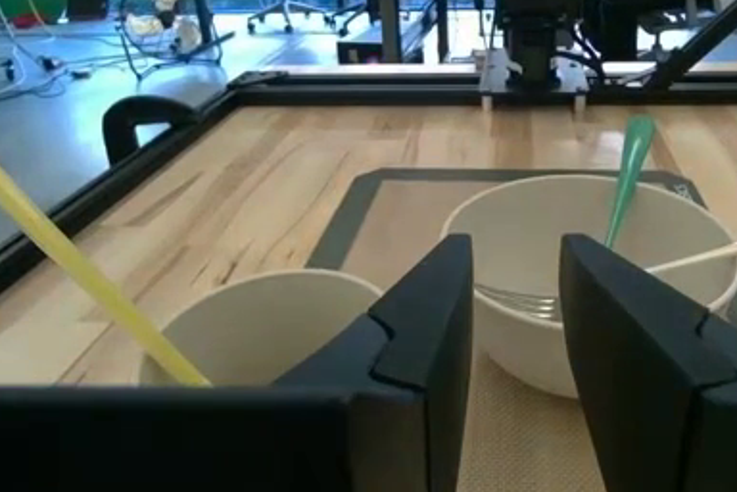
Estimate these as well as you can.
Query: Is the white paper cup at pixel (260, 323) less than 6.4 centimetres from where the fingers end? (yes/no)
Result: no
